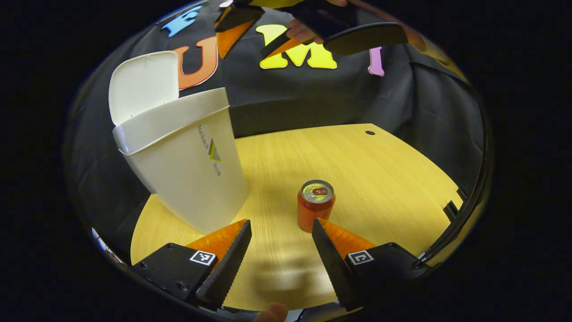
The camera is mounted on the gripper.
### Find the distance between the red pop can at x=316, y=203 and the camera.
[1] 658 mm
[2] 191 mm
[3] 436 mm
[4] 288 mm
[2]

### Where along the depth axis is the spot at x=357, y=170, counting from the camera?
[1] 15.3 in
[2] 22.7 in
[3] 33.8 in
[1]

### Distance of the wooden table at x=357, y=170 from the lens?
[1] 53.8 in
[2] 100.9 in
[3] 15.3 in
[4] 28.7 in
[3]

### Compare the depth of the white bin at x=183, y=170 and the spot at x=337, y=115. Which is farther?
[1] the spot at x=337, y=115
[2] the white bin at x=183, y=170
[1]

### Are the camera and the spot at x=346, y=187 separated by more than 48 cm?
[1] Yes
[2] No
[2]

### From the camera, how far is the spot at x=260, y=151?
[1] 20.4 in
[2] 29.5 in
[1]

